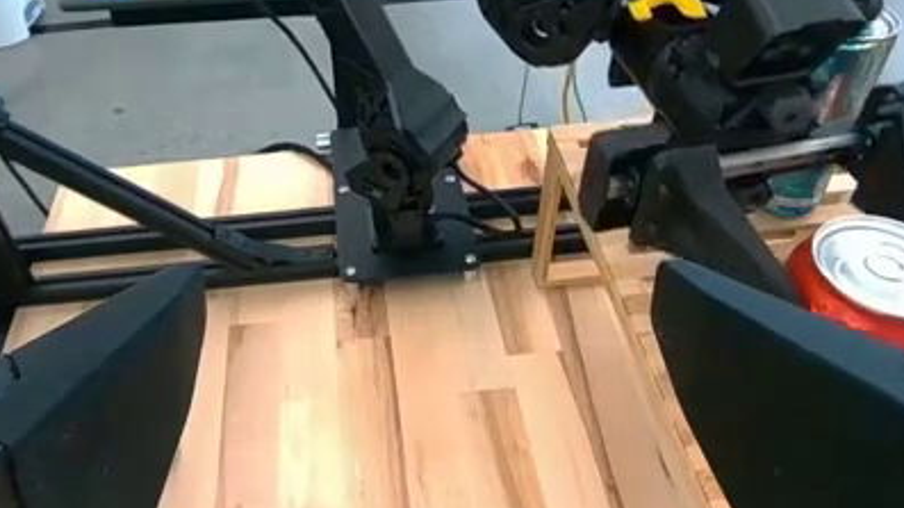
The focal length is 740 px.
Swinging the camera right or left: which one points it more away from the lid located at (886,263)?
Options: right | left
left
To push the lid located at (886,263) off the farther of the photo's left and right edges, which side of it do I poke, right or left?
Options: left | right
right
